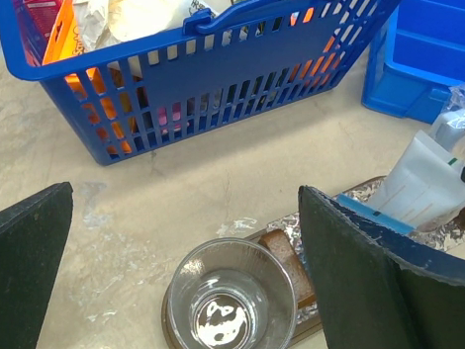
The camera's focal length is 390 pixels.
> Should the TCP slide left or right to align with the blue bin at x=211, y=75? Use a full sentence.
The blue bin at x=211, y=75 is positioned to the gripper's right.
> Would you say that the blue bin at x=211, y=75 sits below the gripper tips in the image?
No.
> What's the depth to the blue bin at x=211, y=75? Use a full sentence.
The camera is separated from the blue bin at x=211, y=75 by 36.3 centimetres.
